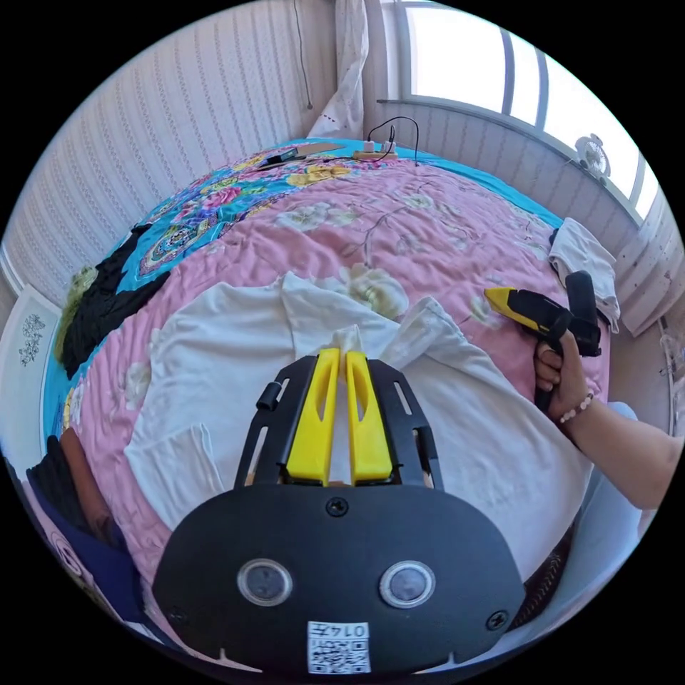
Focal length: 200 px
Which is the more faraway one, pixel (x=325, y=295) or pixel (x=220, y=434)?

Pixel (x=325, y=295).

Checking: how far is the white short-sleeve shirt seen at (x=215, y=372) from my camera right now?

Approximately 8.9 in.

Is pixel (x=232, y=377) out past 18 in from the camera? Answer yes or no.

No.

